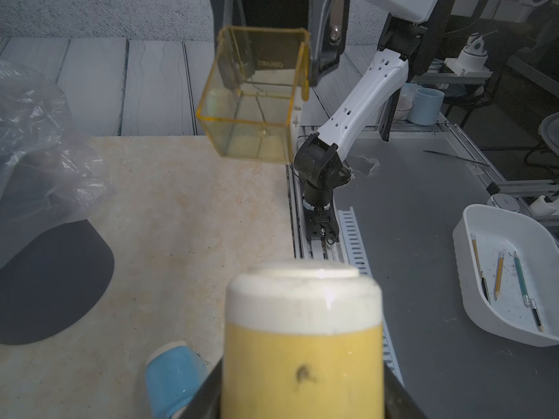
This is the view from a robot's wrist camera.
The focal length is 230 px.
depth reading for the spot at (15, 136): 10 inches
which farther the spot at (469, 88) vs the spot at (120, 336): the spot at (469, 88)
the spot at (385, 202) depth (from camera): 22 inches
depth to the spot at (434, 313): 15 inches
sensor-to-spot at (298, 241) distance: 19 inches
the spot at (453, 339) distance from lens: 14 inches
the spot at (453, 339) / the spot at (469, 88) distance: 54 inches
